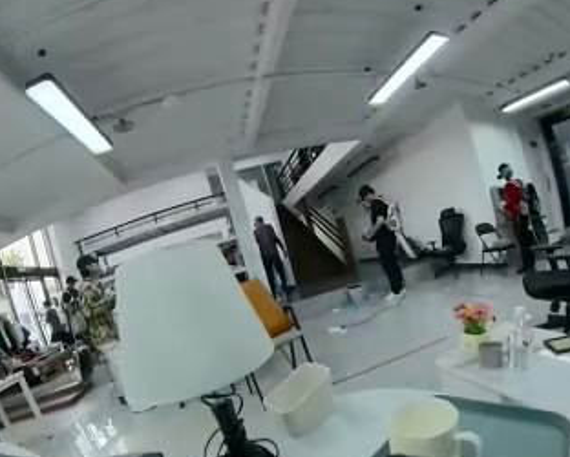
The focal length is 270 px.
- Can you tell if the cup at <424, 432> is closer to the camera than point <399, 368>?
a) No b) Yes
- b
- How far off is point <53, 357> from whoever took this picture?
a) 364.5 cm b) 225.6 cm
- a
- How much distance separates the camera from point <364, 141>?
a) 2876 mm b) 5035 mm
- b
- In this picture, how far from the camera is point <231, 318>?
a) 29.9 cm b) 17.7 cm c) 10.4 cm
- a
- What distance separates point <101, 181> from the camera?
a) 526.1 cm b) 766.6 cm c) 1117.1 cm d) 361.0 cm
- d
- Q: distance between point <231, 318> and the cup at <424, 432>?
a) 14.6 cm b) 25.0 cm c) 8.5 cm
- b
